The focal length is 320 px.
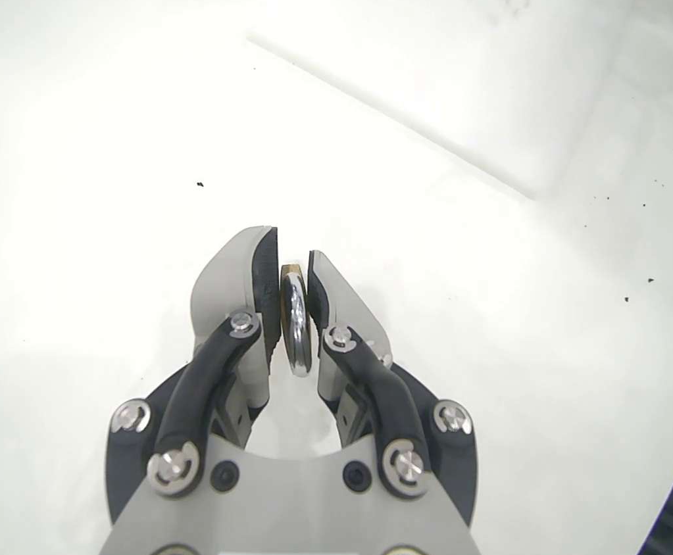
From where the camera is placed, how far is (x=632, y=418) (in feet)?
0.578

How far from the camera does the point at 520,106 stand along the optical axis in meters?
0.189

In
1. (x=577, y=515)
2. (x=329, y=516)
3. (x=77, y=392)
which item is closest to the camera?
(x=329, y=516)

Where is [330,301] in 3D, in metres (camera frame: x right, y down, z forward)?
(-0.002, 0.008, 0.103)

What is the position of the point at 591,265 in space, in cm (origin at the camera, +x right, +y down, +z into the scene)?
(14.0, -0.6, 18.3)

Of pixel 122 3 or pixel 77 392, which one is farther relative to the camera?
pixel 122 3

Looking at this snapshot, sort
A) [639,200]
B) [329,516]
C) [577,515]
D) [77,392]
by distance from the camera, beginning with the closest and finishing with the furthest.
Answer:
[329,516] < [77,392] < [577,515] < [639,200]

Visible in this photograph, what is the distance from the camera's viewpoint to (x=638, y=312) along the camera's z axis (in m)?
0.183

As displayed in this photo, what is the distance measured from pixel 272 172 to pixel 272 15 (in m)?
0.108

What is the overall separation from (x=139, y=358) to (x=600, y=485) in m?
0.248

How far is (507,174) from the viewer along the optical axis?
0.184 metres

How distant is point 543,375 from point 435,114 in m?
0.153

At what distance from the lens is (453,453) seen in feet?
0.234

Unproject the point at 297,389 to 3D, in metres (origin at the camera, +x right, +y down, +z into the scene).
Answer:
(-0.020, 0.056, 0.159)

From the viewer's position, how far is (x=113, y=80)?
6.56 inches

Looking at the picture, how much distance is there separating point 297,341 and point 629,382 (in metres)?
0.187

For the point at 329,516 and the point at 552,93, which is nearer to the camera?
the point at 329,516

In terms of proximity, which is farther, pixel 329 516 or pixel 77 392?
pixel 77 392

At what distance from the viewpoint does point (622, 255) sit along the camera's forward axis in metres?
0.186

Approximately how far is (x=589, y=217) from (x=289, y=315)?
0.183m

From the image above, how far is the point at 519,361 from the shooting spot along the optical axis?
0.173 metres

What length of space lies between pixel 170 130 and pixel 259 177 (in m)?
0.062

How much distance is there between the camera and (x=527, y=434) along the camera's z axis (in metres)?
0.169
